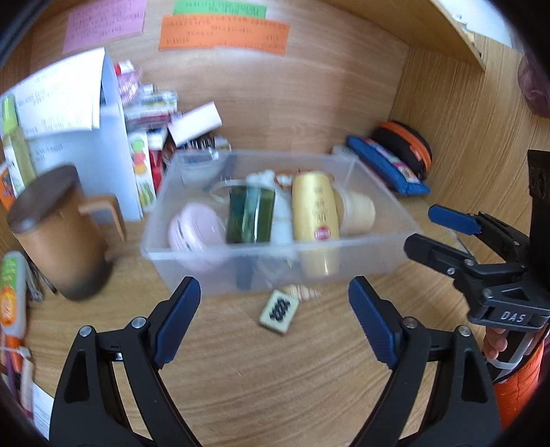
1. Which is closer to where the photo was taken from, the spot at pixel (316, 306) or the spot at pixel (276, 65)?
The spot at pixel (316, 306) is closest.
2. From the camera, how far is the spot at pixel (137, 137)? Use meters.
Roughly 0.191 metres.
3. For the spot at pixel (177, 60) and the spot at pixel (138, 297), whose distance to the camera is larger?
My answer is the spot at pixel (177, 60).
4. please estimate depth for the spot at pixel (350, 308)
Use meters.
About 0.197 metres.
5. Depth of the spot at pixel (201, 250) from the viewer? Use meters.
About 0.135 metres.
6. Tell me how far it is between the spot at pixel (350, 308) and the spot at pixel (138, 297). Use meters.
Somewhere around 0.215 metres.
